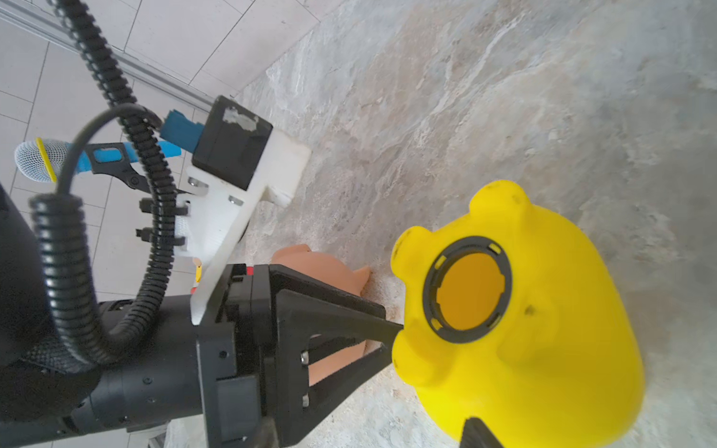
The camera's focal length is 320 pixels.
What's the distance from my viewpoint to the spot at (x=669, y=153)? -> 17.5 centimetres
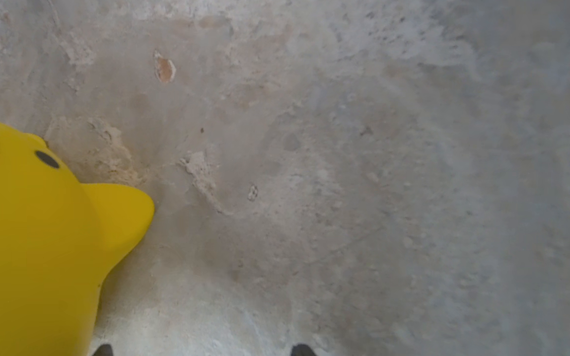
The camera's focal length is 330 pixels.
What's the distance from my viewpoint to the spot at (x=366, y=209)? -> 11.2 centimetres
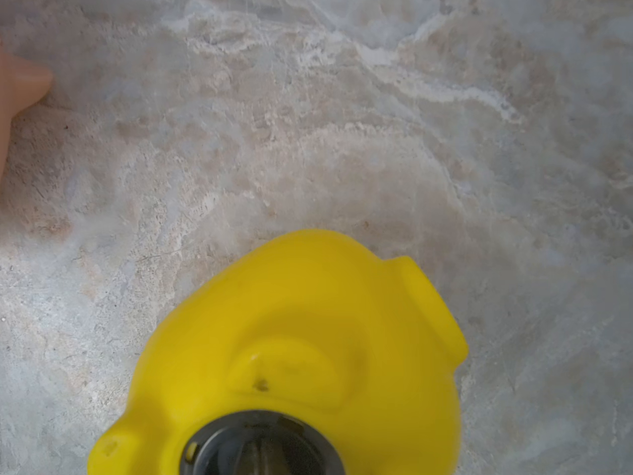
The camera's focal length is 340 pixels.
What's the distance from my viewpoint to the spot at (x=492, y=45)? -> 20.8 centimetres
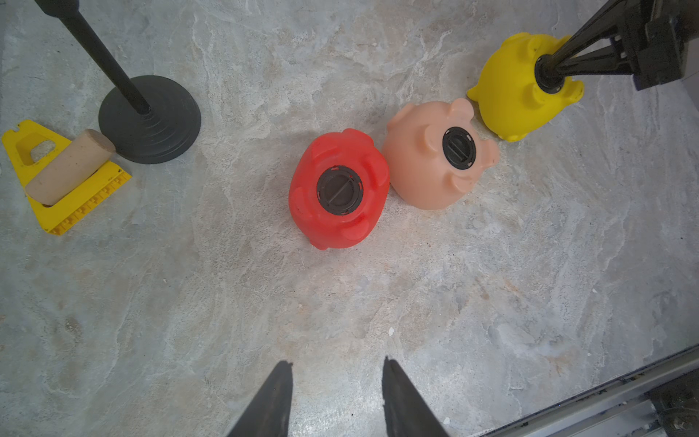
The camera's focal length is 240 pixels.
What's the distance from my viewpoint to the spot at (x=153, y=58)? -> 33.2 centimetres
